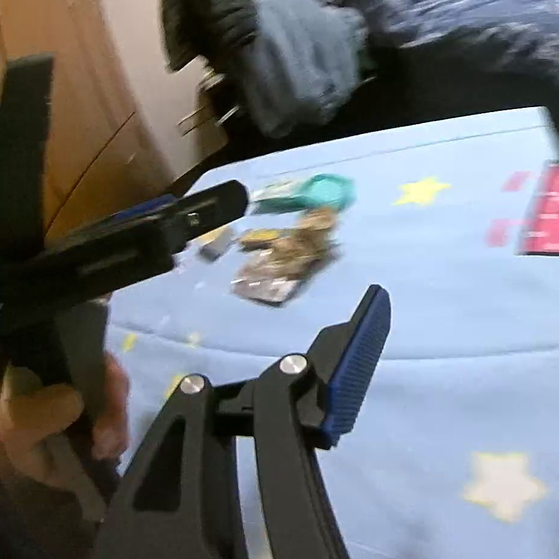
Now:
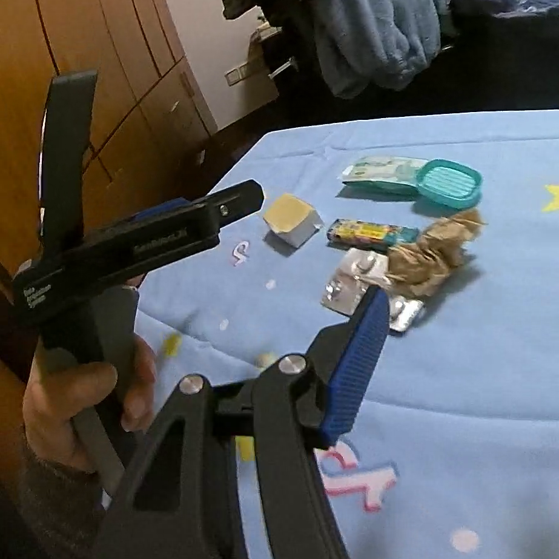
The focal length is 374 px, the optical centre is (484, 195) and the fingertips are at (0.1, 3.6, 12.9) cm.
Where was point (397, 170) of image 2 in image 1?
[293, 186]
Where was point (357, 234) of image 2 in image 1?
[258, 238]
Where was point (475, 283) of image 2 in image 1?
[335, 263]
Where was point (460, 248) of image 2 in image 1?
[324, 237]
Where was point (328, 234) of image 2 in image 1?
[239, 242]
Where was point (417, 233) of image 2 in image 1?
[294, 230]
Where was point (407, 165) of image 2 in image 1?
[301, 182]
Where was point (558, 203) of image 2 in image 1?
[407, 197]
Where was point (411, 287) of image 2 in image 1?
[285, 269]
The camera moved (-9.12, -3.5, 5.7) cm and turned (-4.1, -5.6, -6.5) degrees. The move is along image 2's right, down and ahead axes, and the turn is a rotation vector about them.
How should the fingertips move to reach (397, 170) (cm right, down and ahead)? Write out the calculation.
In image 1: (293, 186)
Lens distortion: too large to triangulate
Depth by eye ≈ 33.3 cm
Right of the camera ≈ -7.9 cm
Down from the camera ≈ -2.3 cm
From the fingertips = (right, down, depth) − fingertips = (-7.9, -2.3, 33.3) − (0.1, 3.6, 12.9) = (-8.0, -5.9, 20.4) cm
Between the fingers? no
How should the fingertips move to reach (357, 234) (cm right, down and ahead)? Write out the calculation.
In image 1: (258, 238)
Lens distortion: too large to triangulate
Depth by eye ≈ 27.9 cm
Right of the camera ≈ -9.9 cm
Down from the camera ≈ 3.0 cm
From the fingertips = (right, down, depth) − fingertips = (-9.9, 3.0, 27.9) − (0.1, 3.6, 12.9) = (-10.0, -0.6, 15.0) cm
Between the fingers? no
